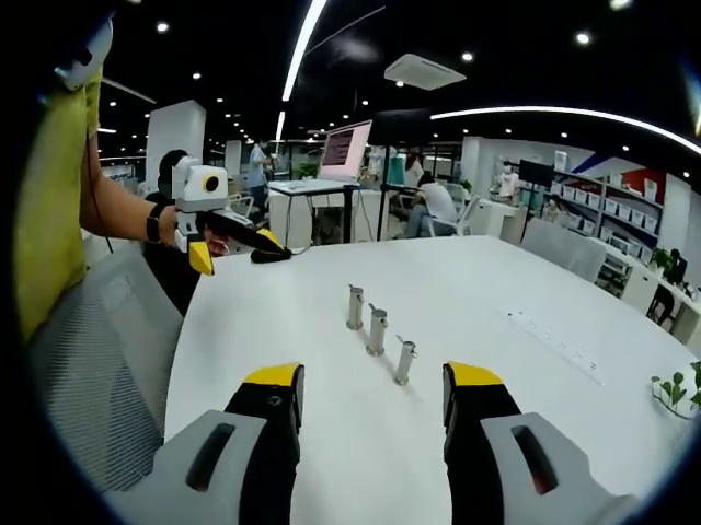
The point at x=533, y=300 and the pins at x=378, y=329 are 0.44 meters apart.
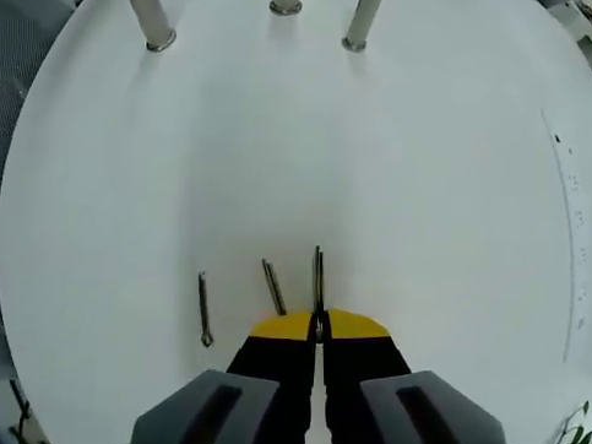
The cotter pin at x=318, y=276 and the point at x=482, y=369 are 0.15 meters apart.
